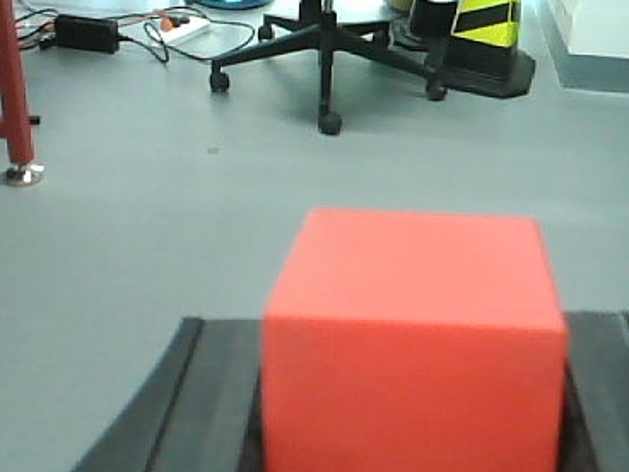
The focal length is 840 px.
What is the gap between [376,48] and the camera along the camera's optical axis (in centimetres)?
236.1

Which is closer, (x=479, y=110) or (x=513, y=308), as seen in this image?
(x=513, y=308)

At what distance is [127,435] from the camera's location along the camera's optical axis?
3.59 inches

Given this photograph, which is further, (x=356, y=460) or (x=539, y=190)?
(x=539, y=190)

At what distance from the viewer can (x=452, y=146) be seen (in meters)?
2.16

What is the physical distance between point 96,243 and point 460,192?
814 millimetres

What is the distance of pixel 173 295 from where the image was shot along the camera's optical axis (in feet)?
5.43

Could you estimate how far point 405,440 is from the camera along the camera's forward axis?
3.64 inches

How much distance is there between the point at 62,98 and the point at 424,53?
1.11 m

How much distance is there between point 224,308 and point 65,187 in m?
0.56

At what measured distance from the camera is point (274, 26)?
2699 millimetres

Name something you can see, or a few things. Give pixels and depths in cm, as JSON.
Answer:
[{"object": "magnetic block", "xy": [416, 390], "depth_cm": 9.0}]

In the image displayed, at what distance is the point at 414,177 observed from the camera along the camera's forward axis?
2.03 meters

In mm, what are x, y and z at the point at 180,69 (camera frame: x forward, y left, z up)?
(2497, 393, 491)

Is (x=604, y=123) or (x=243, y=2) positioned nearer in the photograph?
(x=604, y=123)

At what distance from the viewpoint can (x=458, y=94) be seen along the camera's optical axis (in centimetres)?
241.3

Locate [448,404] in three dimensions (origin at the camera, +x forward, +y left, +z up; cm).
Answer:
(9.0, -1.4, -1.8)

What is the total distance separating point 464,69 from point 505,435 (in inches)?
97.74
